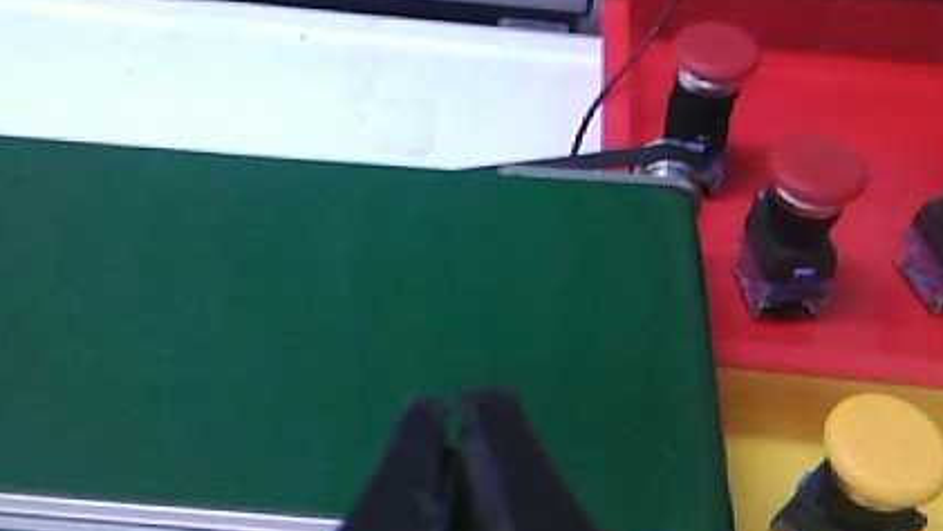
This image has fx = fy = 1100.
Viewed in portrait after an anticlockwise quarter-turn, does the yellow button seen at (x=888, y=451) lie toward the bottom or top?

top

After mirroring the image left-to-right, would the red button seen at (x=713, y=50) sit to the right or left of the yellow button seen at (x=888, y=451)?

right

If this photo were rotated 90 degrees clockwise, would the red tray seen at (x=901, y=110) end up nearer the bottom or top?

bottom

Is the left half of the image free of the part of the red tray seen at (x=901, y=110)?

yes

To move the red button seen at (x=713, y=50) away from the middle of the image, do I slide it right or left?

right

